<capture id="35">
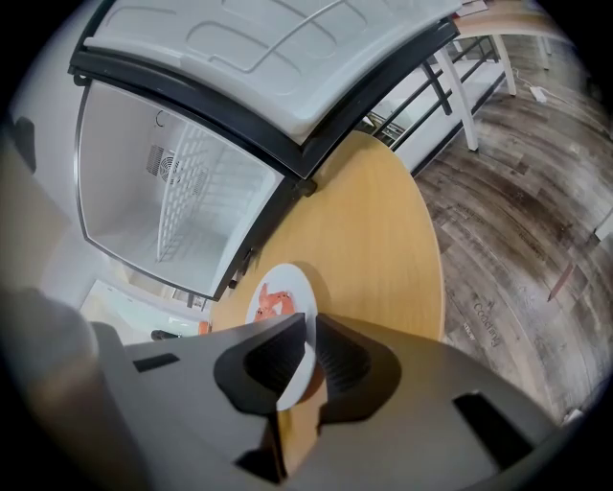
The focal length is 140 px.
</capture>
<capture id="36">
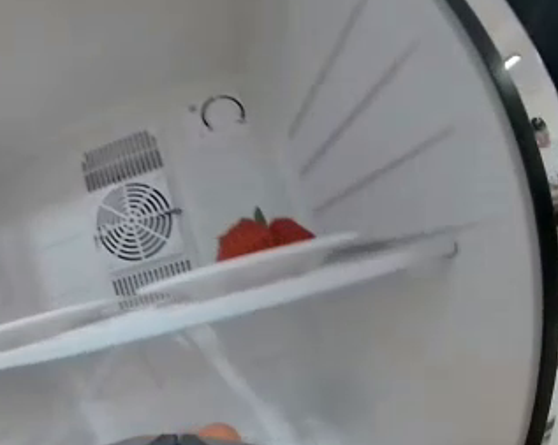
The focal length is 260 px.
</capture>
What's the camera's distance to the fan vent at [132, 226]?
24.2 centimetres
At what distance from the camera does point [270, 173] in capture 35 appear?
20.3 centimetres
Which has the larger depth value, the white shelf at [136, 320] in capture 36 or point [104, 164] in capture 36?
Point [104, 164] in capture 36
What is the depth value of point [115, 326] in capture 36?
8.6 centimetres
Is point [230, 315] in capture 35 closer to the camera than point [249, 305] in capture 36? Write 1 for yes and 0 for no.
0
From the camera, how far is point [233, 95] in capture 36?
30.3 centimetres
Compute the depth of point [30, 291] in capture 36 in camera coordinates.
20.6 centimetres
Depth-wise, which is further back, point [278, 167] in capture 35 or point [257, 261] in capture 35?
Point [257, 261] in capture 35
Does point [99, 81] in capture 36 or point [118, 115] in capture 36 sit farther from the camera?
Point [118, 115] in capture 36
